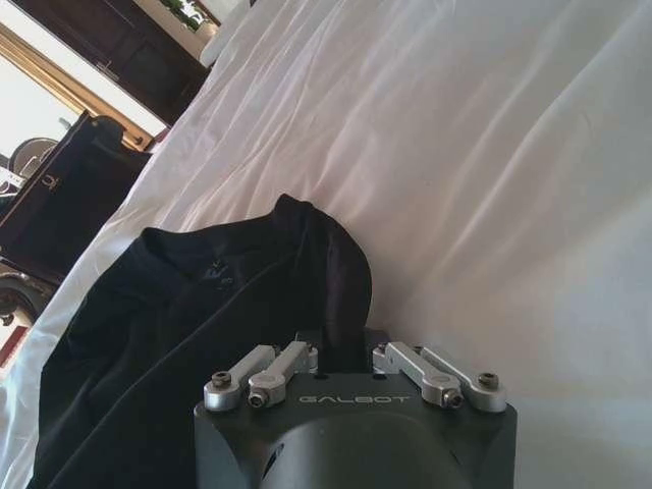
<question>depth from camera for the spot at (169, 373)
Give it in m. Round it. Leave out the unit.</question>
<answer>0.22</answer>
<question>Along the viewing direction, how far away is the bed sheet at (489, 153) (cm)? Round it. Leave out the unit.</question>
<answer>21</answer>
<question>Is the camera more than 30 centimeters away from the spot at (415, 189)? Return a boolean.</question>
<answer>false</answer>
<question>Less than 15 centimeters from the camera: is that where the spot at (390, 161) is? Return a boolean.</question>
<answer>false</answer>
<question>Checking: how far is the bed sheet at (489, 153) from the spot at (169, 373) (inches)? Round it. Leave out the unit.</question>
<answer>8</answer>
